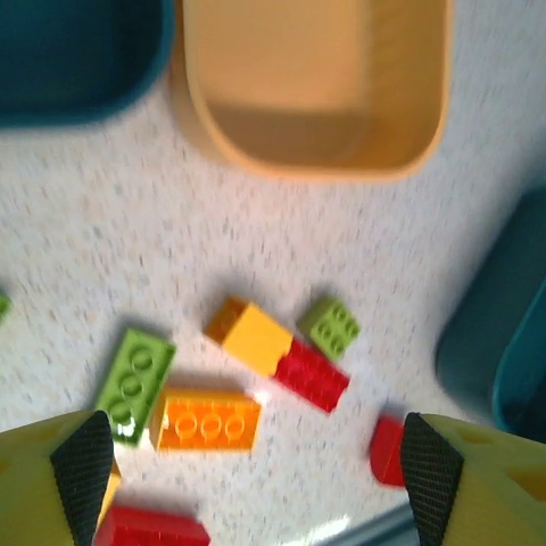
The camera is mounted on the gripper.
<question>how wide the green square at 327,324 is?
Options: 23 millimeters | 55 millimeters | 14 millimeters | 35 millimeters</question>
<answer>35 millimeters</answer>
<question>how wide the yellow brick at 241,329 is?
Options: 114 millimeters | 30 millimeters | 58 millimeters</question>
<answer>30 millimeters</answer>
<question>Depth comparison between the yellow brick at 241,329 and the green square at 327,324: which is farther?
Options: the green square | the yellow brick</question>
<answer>the green square</answer>
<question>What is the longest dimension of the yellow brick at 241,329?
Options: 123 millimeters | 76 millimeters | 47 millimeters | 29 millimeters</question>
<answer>47 millimeters</answer>
